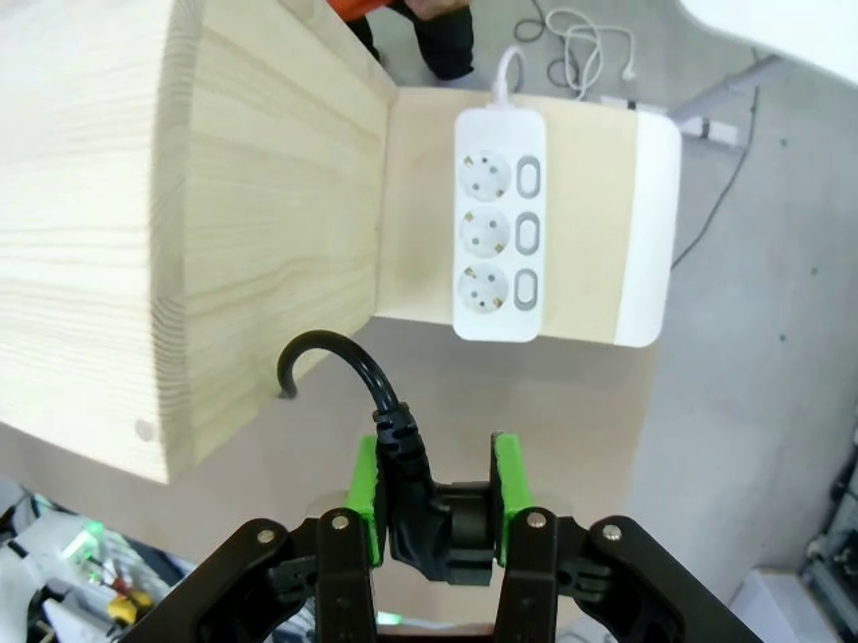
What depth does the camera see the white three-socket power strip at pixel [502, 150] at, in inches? I'd estimate 13.4 inches.
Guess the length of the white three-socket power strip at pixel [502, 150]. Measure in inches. Maybe 7.0 inches.
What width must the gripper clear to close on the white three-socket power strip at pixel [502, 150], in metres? Looks like 0.068 metres.
